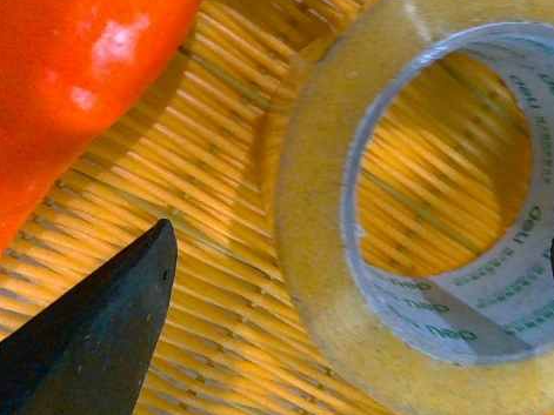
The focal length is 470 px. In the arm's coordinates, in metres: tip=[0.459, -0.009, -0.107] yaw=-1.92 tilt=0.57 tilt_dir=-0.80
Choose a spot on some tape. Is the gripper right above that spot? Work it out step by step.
Tape: at (471, 340)
Going straight down, the gripper lands at: (358, 240)
Error right in the image ≈ 0.034 m
Error up in the image ≈ -0.028 m
Image right, in the arm's axes = (cos(yaw), sin(yaw)) = (cos(-1.92), sin(-1.92)) = (-0.342, -0.940)
Image up, in the arm's axes = (-sin(yaw), cos(yaw)) = (0.940, -0.342)
Move = error right × image right + error up × image up = 0.034 × (-0.342, -0.940) + (-0.028) × (0.940, -0.342) = (-0.038, -0.022) m
Target = tip + move = (0.459, -0.009) + (-0.038, -0.022) = (0.421, -0.031) m
Distance to move = √((-0.038)² + (-0.022)²) = 0.044 m
Lined up (within 0.02 m)? 0.044 ≥ 0.02, so no
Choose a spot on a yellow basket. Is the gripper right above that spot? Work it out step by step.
Yellow basket: at (180, 158)
Going straight down, the gripper lands at: (358, 240)
Error right in the image ≈ -0.036 m
Error up in the image ≈ 0.015 m
Image right, in the arm's axes = (cos(yaw), sin(yaw)) = (cos(-1.92), sin(-1.92)) = (-0.342, -0.940)
Image up, in the arm's axes = (-sin(yaw), cos(yaw)) = (0.940, -0.342)
Move = error right × image right + error up × image up = -0.036 × (-0.342, -0.940) + 0.015 × (0.940, -0.342) = (0.026, 0.029) m
Target = tip + move = (0.459, -0.009) + (0.026, 0.029) = (0.485, 0.020) m
Distance to move = √(0.026² + 0.029²) = 0.039 m
Lined up (within 0.02 m)? 0.039 ≥ 0.02, so no
